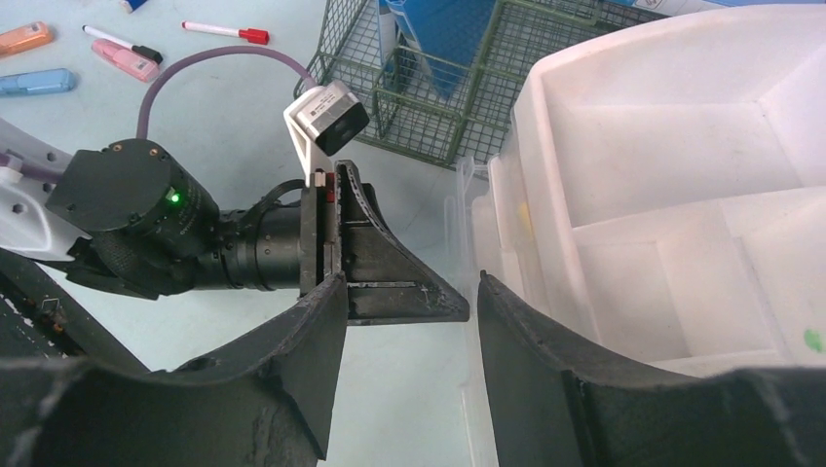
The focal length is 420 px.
Measured only along the gripper's pointing direction, how far away from the fingertips is the tray at (x=662, y=146)? No need to be exact. Say it as you would aloud.
Answer:
ten centimetres
For alignment with the tray at (x=662, y=146), is a left correction of the hand required?
Answer:
no
